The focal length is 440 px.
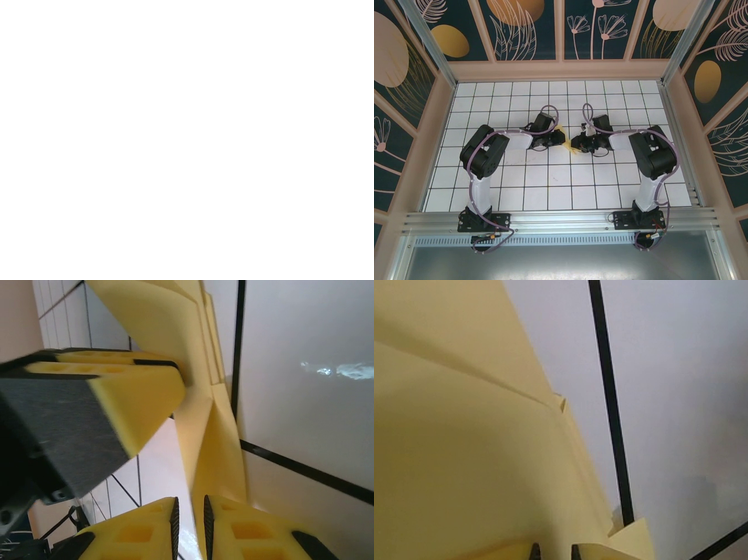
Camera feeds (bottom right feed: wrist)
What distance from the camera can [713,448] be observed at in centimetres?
13.8

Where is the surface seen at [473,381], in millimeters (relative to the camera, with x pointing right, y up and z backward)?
(-17, 8, -85)

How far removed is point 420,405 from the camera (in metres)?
0.079

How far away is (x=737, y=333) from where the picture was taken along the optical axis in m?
0.145

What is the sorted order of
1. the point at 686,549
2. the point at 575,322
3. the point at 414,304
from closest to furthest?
the point at 414,304 < the point at 575,322 < the point at 686,549

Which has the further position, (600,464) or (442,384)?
(600,464)

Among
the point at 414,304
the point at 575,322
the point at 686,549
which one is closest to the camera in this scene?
the point at 414,304

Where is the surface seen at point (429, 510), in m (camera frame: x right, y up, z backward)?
(-0.024, -0.017, -0.081)

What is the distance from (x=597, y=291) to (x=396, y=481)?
0.212 feet

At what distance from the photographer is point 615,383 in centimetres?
11.2

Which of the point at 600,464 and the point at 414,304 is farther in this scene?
the point at 600,464

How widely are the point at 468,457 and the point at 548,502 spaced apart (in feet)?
0.072

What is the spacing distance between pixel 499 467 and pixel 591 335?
40mm

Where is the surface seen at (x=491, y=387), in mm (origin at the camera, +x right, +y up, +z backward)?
(-14, 6, -88)

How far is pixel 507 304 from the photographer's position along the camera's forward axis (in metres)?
0.092

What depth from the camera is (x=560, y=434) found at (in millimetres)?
99

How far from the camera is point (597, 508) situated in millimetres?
109

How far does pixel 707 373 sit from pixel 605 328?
0.043 metres

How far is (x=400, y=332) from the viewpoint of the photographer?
7.7cm

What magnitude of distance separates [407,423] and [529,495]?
0.031 meters

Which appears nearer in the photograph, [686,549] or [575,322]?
[575,322]

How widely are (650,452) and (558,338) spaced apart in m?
0.042

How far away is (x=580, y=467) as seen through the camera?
0.343ft
